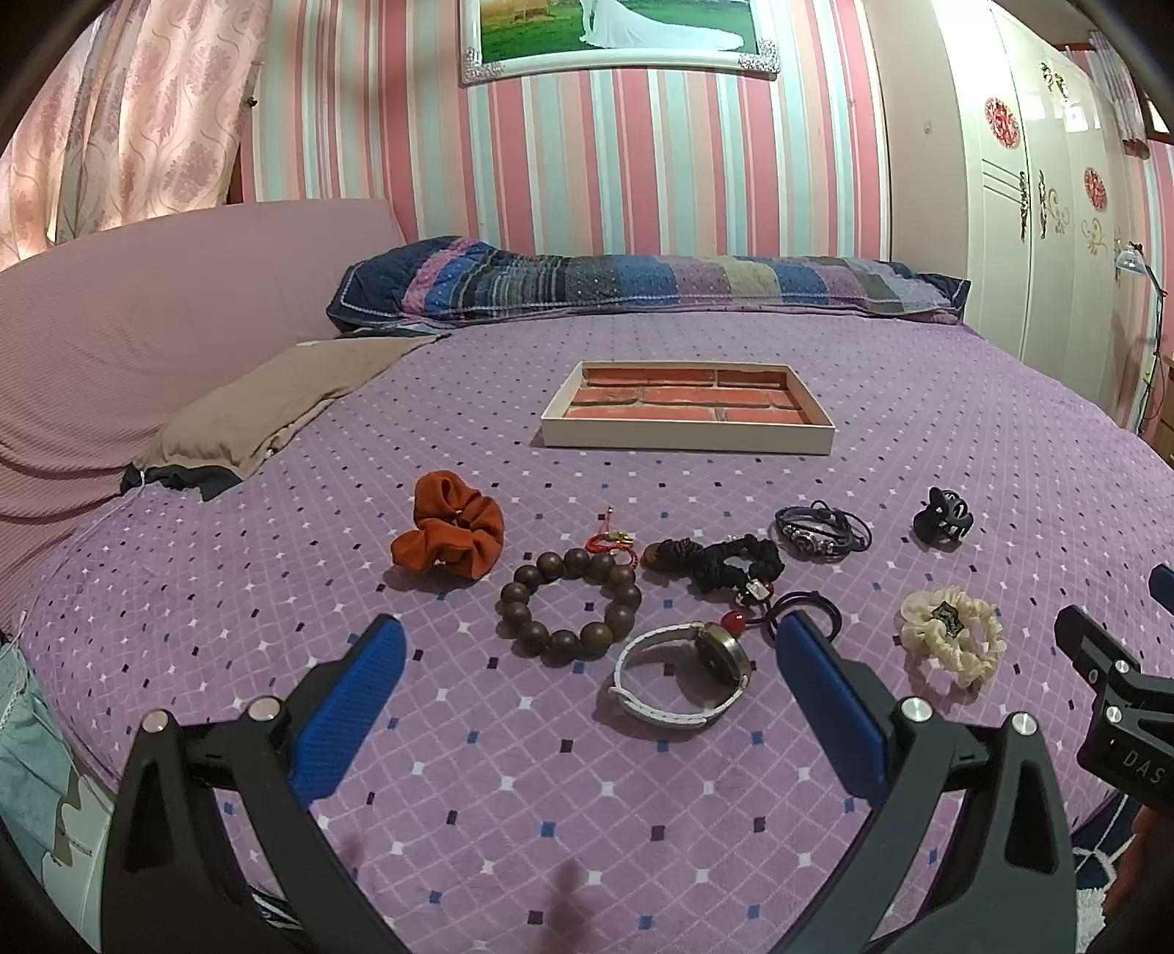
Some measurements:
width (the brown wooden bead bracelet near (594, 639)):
9.2 cm
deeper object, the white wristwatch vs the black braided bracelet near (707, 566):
the black braided bracelet
